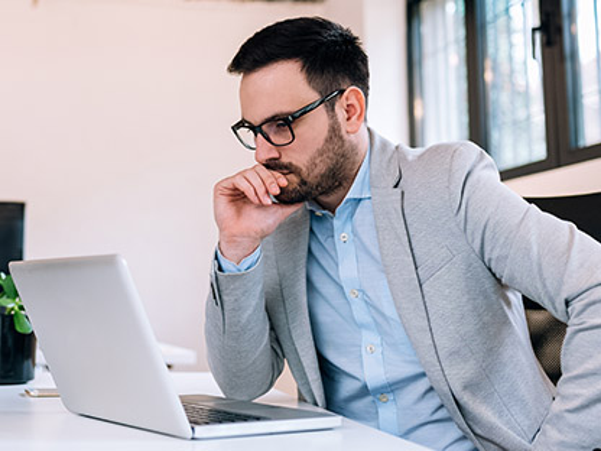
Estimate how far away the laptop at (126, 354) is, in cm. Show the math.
Opposite edges: (10, 263), (339, 424)
Actual size ≈ 43.9 cm
Size in pixels = √((339 - 10)² + (424 - 263)²) = 366 px
Focal length ≈ 770 px
Depth = focal length × actual size / size in pixels = 770 × 43.9 / 366 = 92.4 cm
